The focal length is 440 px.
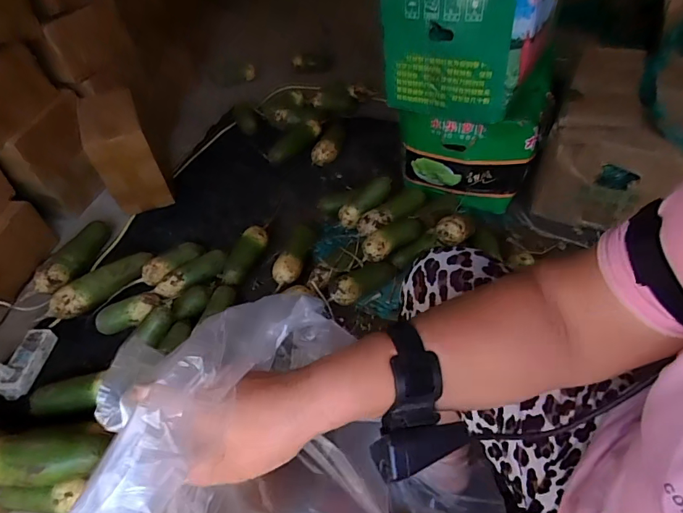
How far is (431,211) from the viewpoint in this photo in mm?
1049

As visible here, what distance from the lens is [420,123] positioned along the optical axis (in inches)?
39.45

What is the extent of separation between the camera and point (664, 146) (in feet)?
2.764

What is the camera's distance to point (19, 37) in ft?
3.130

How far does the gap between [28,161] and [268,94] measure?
27.01 inches

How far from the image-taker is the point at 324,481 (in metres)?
0.363

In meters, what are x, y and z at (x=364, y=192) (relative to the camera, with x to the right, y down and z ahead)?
(0.054, -0.153, 1.060)

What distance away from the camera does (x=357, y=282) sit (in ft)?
3.207

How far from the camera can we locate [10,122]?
3.274 feet

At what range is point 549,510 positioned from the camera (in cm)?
44.2

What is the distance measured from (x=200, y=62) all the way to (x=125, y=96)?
0.368 meters

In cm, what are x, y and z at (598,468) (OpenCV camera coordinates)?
(22.4, 18.5, 38.6)

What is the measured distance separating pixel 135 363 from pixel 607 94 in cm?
100.9

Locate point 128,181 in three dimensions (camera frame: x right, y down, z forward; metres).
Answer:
(-0.539, -0.190, 1.121)

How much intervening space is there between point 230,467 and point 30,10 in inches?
45.11

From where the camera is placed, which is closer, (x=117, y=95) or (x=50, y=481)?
(x=50, y=481)

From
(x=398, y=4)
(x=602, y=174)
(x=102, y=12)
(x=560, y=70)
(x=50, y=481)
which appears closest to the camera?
(x=50, y=481)

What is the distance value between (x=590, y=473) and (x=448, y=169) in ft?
2.562

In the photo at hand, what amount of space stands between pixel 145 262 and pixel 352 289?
19.70 inches

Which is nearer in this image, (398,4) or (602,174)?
(398,4)

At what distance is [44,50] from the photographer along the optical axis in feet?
3.355

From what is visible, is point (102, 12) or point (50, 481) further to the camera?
point (102, 12)

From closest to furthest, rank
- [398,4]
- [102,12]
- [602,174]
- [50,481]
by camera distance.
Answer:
[50,481] < [398,4] < [602,174] < [102,12]
